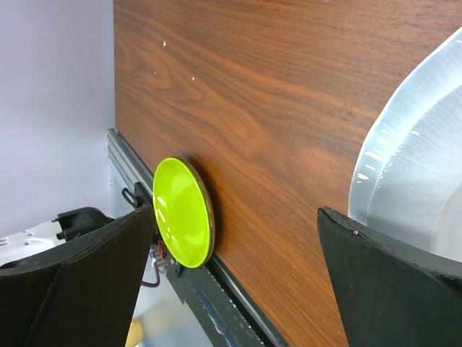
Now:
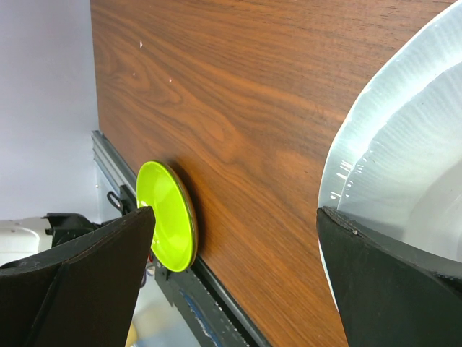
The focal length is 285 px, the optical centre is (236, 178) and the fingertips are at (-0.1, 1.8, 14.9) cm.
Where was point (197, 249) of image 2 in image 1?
[214, 245]
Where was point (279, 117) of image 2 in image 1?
[306, 114]
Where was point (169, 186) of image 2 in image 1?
[187, 182]
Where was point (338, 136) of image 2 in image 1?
[374, 129]
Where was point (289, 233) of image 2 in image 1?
[311, 228]
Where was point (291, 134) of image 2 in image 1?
[317, 130]
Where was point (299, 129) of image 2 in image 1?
[326, 125]
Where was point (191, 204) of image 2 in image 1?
[210, 201]
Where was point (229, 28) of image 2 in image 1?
[258, 28]
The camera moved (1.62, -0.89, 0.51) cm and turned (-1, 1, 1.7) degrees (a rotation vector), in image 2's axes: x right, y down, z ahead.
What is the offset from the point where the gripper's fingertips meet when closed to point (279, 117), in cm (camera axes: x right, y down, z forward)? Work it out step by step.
In image 1: (306, 114)
Lens distortion: small
With the camera's turn undone = (306, 114) rotated by (1, -1, -1.7) degrees = (299, 107)
Parallax in x = 299 - 279 = 20 px
Pixels from centre = 299 - 236 = 63 px
Depth = (focal length × move right - pixels from centre × move ahead) / parallax = (285 × 1.62 - 63 × 0.51) / 20 = (461.7 - 32.13) / 20 = 429.57 / 20 = 21.5 cm
Right of the camera = (x - centre x) × depth / focal length = (279 - 236) × 21.5 / 285 = 3.2 cm
Down from the camera = (y - centre y) × depth / focal length = (117 - 178) × 21.5 / 285 = -4.6 cm
Offset = (right, down, depth) - fingertips = (3.2, -4.6, 21.5) - (-0.1, 1.8, 14.9) = (3.3, -6.4, 6.6) cm
Would the fingertips close on that exact spot? no
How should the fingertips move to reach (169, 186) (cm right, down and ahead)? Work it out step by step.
In image 1: (187, 182)
Lens distortion: small
With the camera's turn undone = (187, 182) rotated by (1, -1, -1.7) degrees = (182, 179)
Parallax in x = 182 - 169 = 13 px
Pixels from centre = 182 - 236 = -54 px
Depth = (focal length × move right - pixels from centre × move ahead) / parallax = (285 × 1.62 - (-54) × 0.51) / 13 = (461.7 - (-27.54)) / 13 = 489.24 / 13 = 37.6 cm
Right of the camera = (x - centre x) × depth / focal length = (169 - 236) × 37.6 / 285 = -8.8 cm
Down from the camera = (y - centre y) × depth / focal length = (186 - 178) × 37.6 / 285 = 1.1 cm
Offset = (right, down, depth) - fingertips = (-8.8, 1.1, 37.6) - (-0.1, 1.8, 14.9) = (-8.7, -0.7, 22.7) cm
Would the fingertips close on that exact spot? no
